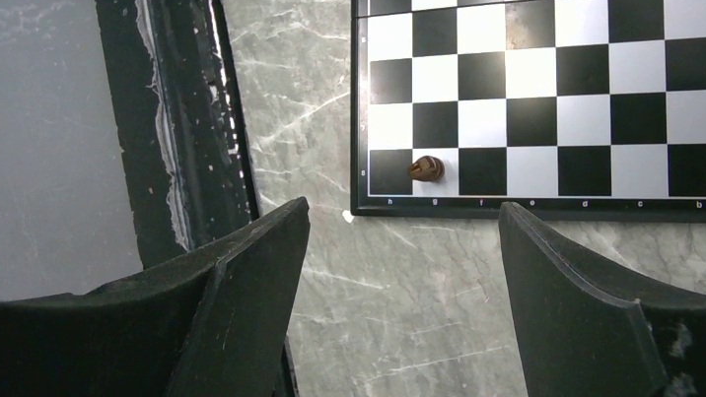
Would swinging the camera right bring the board at (586,54) closer to the middle of the image?
A. no
B. yes
B
Reading the photo right to left like a line of Arabic text, do you come to the board at (586,54) before or after the photo's centre?
A. after
B. before
B
